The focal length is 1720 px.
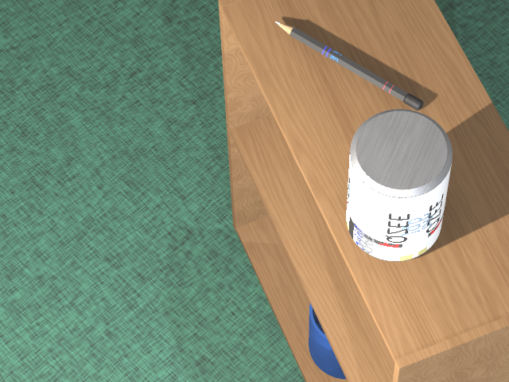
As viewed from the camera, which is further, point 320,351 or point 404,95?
point 320,351

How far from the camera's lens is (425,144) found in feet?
4.070

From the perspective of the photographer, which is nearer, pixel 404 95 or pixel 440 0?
pixel 404 95

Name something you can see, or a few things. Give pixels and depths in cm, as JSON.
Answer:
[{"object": "pencil", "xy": [353, 67], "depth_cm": 139.5}]

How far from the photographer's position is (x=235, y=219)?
69.56 inches

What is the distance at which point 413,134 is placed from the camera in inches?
49.00

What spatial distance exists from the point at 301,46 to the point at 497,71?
0.517m

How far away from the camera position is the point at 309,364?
1.707 metres

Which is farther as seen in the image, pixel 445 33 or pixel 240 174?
pixel 240 174

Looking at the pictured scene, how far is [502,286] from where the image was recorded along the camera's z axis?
1306 mm

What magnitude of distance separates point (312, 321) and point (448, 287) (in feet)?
1.150

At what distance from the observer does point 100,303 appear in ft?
5.750

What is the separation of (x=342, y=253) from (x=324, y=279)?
8.22 inches

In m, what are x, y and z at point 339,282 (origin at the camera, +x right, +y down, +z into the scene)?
(0.076, 0.081, 1.531)

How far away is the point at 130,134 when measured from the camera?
184.9 cm

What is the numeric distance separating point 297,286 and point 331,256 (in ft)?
0.693

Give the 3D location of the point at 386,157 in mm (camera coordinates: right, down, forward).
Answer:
(95, -24, 1236)

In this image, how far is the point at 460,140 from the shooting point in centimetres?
136.9
